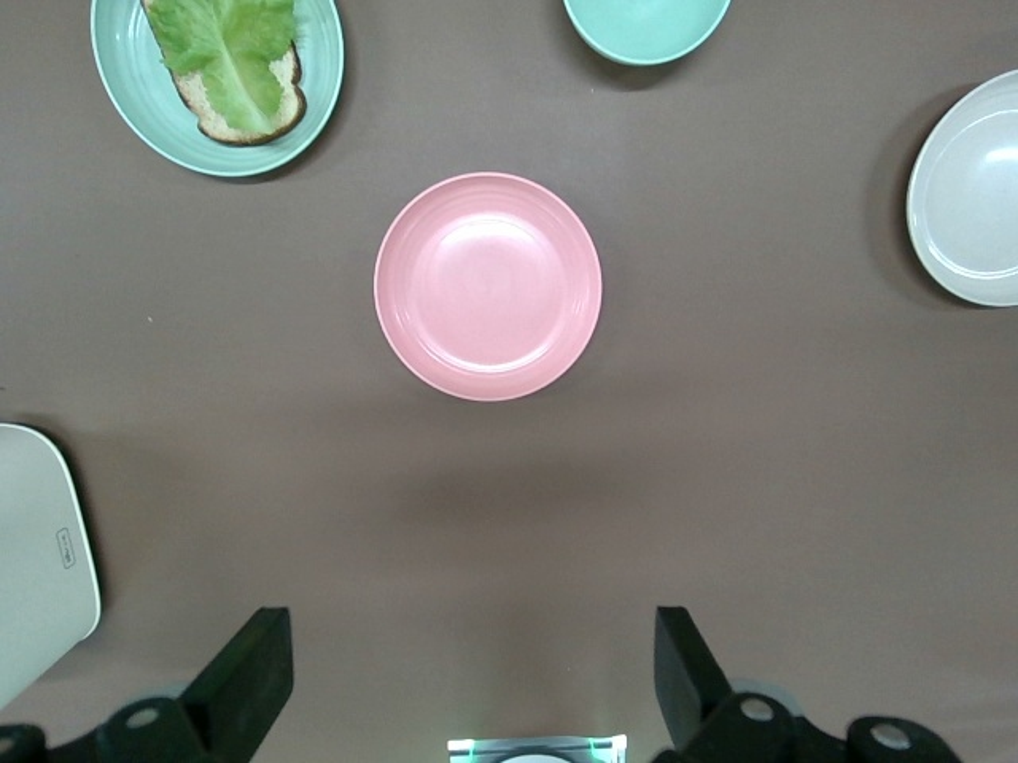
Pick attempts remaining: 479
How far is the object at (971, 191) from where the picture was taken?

approximately 21.1 inches

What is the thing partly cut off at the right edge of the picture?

It is a white plate.

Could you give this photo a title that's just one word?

Tableware

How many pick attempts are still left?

There are 479 pick attempts remaining.

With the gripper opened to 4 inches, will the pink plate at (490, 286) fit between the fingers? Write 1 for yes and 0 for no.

0

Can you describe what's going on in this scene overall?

The view looks down on a plain grey-brown surface with a pink plate near the middle and other dishes around the edges. A slice of bread with a green leaf on it sits on a mint-green plate at the top left. Two dark gripper fingers reach in from the bottom, and part of a smooth white object shows at the left.

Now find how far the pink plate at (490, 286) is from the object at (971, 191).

approximately 16.9 inches

